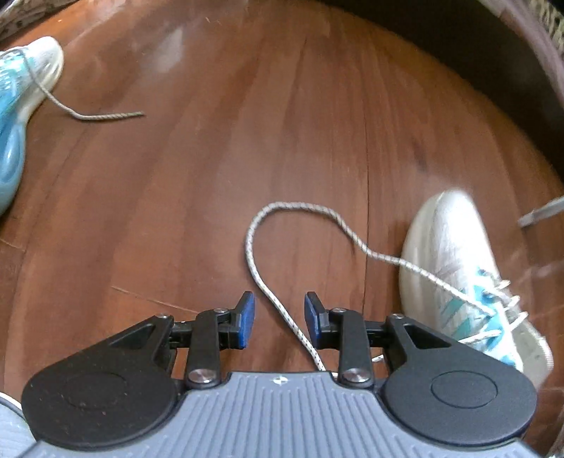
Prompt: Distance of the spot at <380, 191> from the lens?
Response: 22.1 cm.

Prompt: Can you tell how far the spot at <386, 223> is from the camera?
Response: 21.0 cm.

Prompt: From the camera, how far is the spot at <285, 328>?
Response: 15.9 cm.

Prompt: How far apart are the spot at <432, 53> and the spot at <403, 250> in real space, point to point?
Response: 60.9 cm.

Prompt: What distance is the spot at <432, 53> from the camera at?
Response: 46.3 cm.

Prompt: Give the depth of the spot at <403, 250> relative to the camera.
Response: 20.1 cm.

